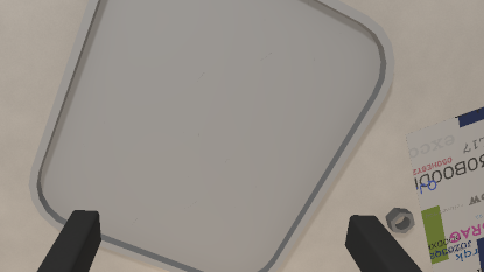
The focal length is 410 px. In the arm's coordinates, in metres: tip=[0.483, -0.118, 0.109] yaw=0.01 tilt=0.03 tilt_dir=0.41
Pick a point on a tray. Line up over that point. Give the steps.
Tray: pixel (208, 112)
Spot straight below the gripper: (203, 118)
Offset right in the picture ~ 0.003 m
Offset up in the picture ~ 0.004 m
Picture right, in the arm's axes = (cos(yaw), sin(yaw)) = (cos(0.01), sin(0.01)) = (1.000, 0.010)
Picture up, in the arm's axes = (-sin(yaw), cos(yaw)) = (-0.010, 1.000)
Move = offset right * picture right + offset up * picture up = 0.003 * (1.000, 0.010) + 0.004 * (-0.010, 1.000) = (0.003, 0.004) m
Target = tip + move = (0.483, -0.118) + (0.003, 0.004) = (0.486, -0.114) m
Length of the move = sqrt(0.003**2 + 0.004**2) = 0.005 m
Already lined up (within 0.02 m)? 0.005 < 0.02, so yes
